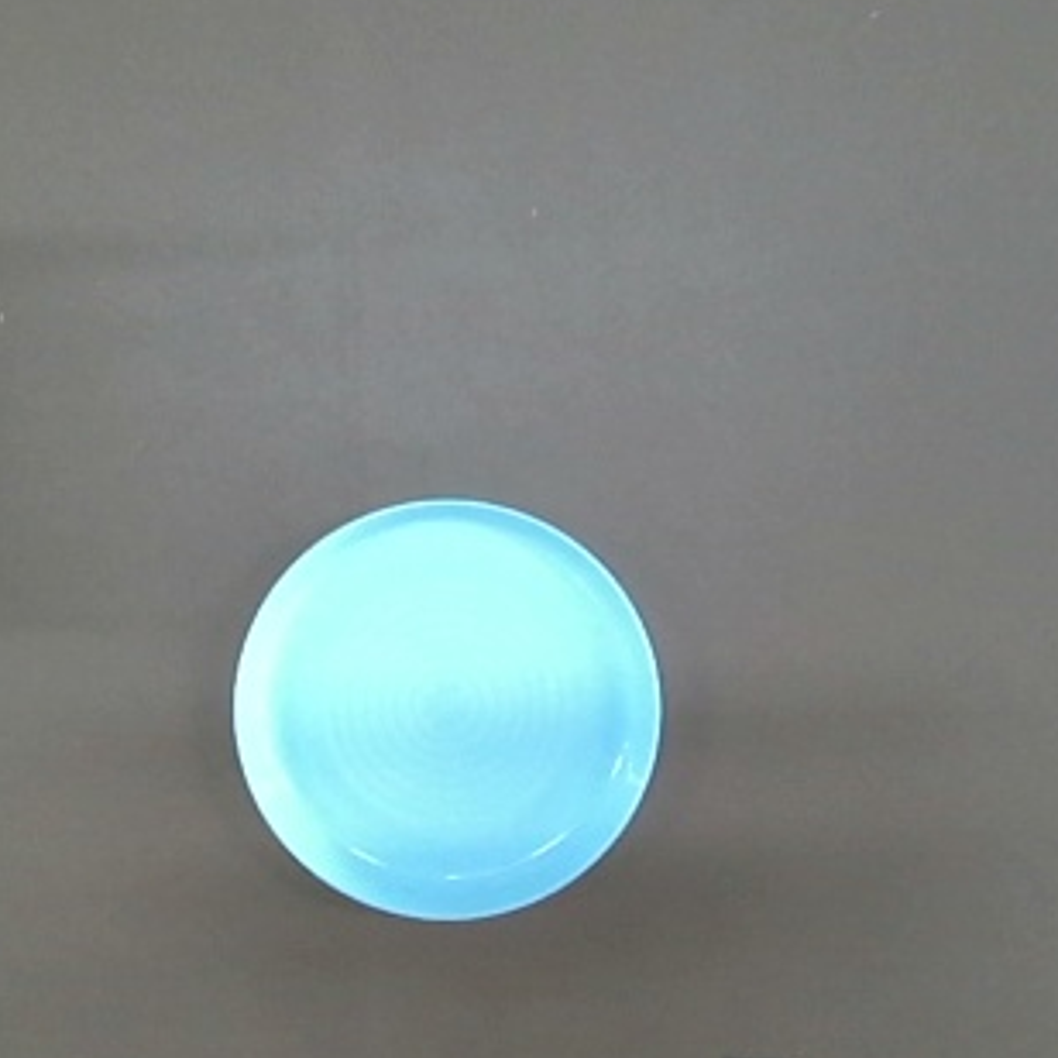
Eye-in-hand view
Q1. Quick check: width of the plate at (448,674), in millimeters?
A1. Approximately 184 millimeters

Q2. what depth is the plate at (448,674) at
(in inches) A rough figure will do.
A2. Approximately 23 inches

